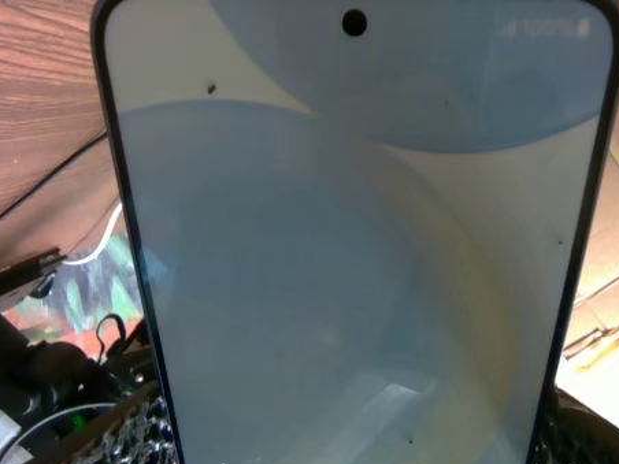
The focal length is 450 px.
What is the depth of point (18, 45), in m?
0.249
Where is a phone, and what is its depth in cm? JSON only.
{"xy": [359, 141], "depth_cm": 6.7}
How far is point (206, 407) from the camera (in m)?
0.086
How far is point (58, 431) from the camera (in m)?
0.472
